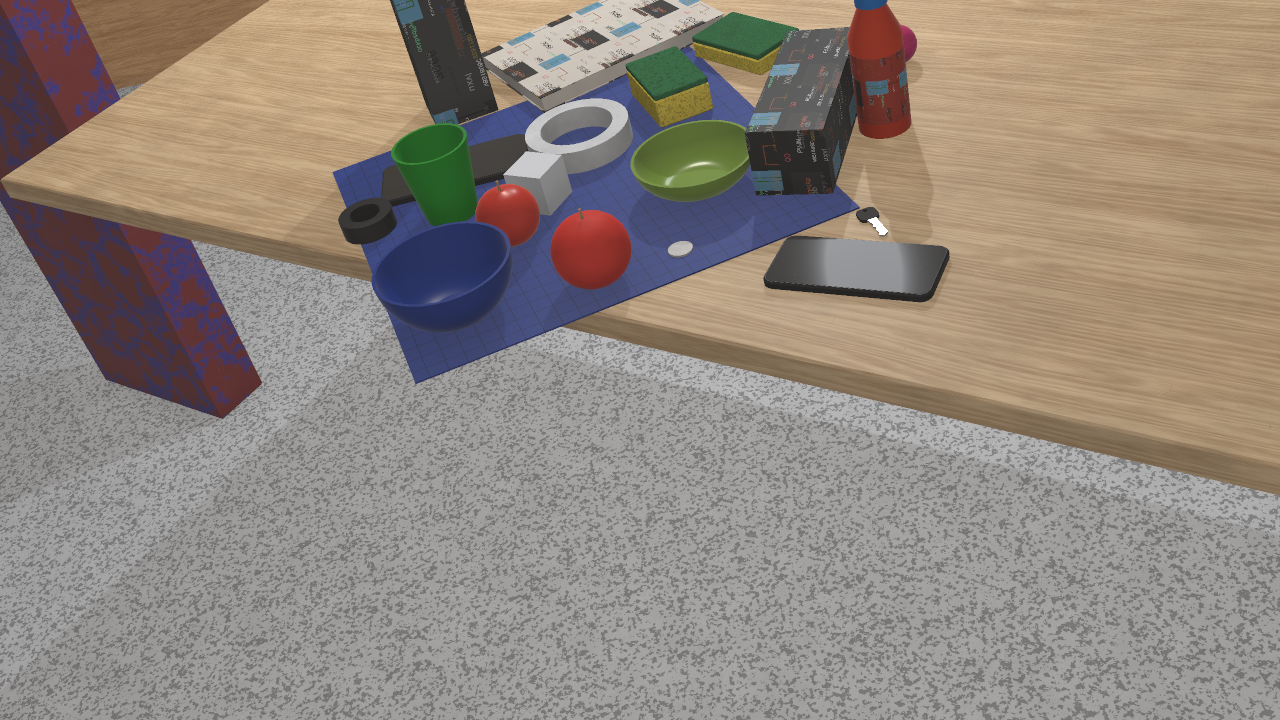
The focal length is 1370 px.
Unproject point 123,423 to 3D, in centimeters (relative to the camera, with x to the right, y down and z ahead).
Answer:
(-99.7, 12.3, 263.9)

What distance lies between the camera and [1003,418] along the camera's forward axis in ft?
3.265

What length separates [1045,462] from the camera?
6.724 ft

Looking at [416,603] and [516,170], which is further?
[416,603]

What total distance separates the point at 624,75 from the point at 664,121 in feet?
0.465

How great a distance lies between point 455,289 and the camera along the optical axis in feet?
4.080

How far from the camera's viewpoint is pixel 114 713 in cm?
205.5

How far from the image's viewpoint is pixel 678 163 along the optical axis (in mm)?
1329

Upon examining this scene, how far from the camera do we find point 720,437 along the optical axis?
7.368 feet

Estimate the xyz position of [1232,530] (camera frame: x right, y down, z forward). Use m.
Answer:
(0.814, 0.234, 1.878)

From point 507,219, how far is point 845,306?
13.02 inches

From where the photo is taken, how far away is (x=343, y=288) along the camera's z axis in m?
2.851

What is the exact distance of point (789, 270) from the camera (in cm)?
115.4

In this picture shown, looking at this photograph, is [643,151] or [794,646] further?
[794,646]

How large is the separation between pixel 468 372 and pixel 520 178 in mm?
1259

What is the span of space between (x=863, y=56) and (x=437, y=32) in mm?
468

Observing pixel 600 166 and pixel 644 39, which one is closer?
pixel 600 166
